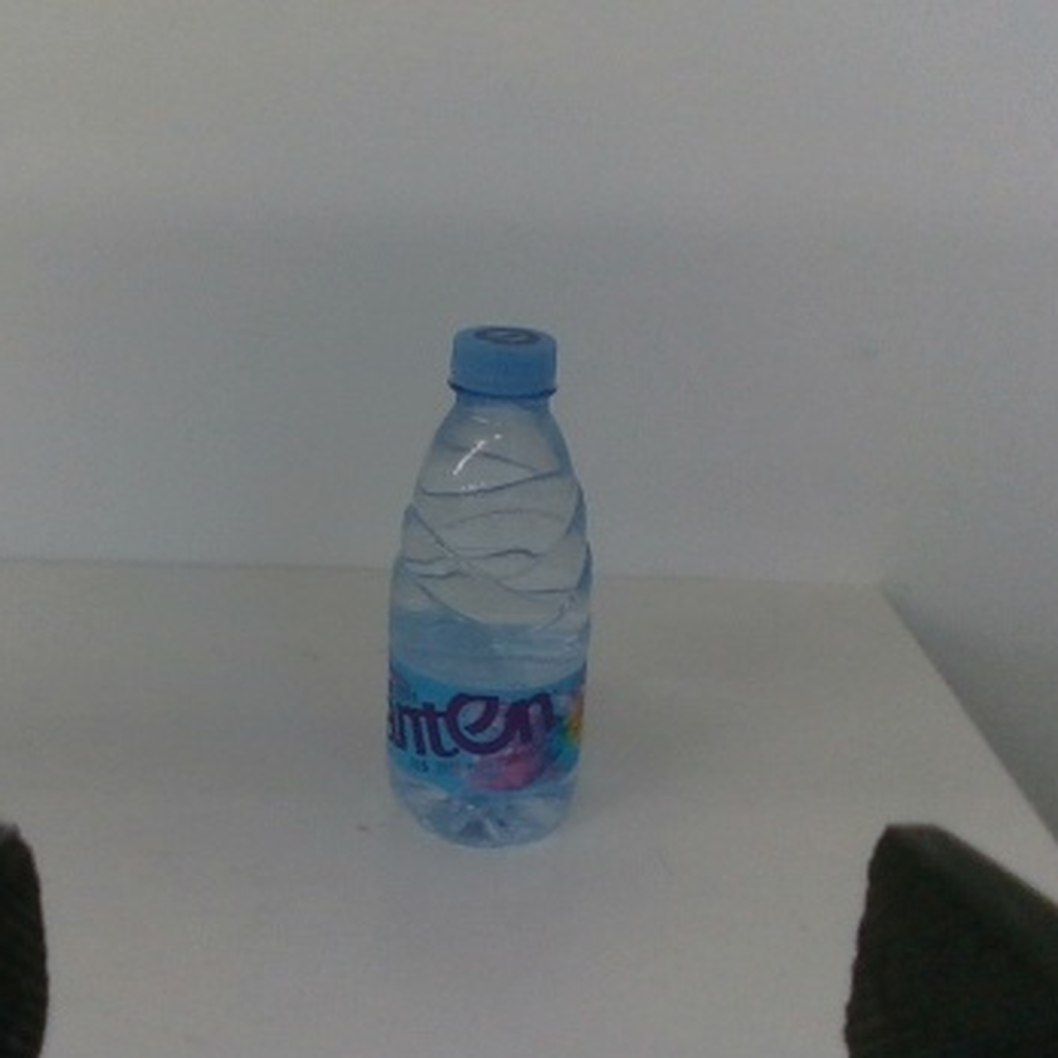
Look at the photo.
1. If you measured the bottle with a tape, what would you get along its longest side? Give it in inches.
7 in.
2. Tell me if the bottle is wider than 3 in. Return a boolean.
False
